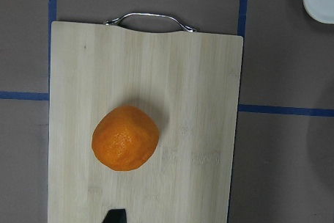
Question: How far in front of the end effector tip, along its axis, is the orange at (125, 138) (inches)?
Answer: 8.6 inches.

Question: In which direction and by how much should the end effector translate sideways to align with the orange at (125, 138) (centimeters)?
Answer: 9.9 centimeters left.

